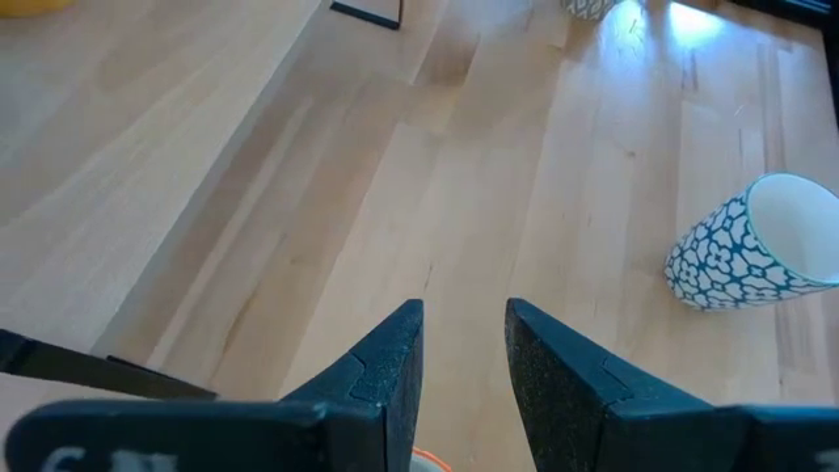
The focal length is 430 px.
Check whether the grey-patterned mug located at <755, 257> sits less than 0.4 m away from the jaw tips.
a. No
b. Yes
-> b
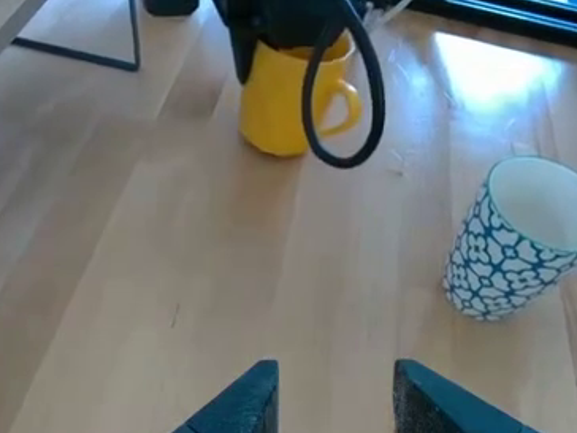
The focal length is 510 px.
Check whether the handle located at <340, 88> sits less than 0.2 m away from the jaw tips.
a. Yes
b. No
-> b
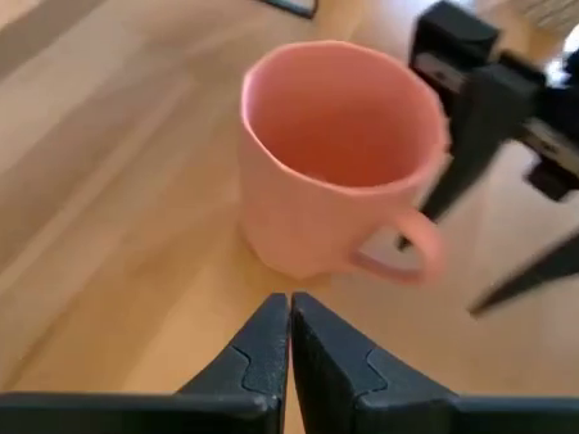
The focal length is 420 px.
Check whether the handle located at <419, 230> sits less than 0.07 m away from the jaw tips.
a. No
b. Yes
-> a
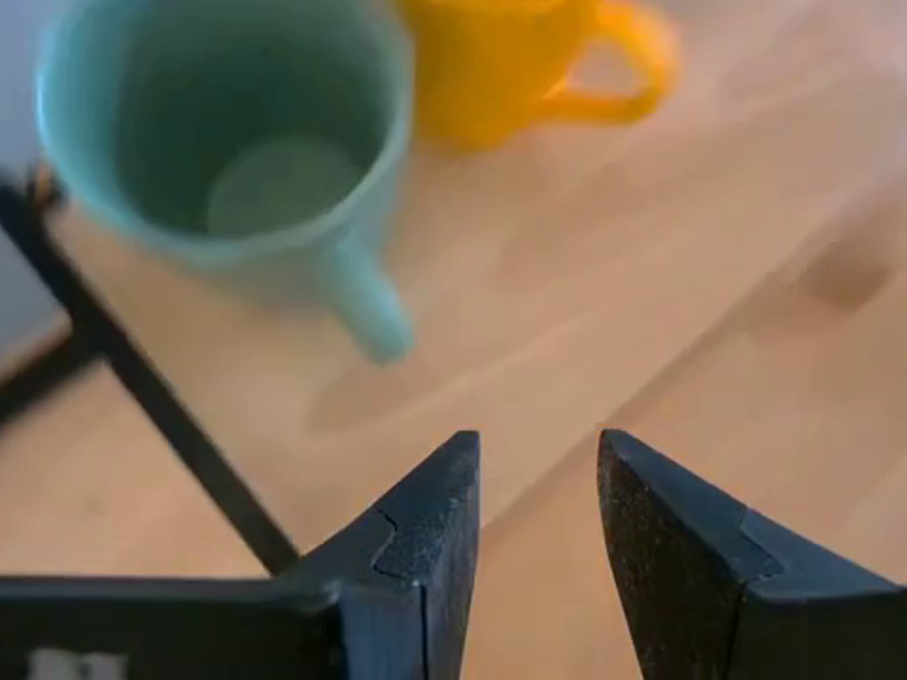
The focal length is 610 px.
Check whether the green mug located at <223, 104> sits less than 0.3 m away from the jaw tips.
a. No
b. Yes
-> b
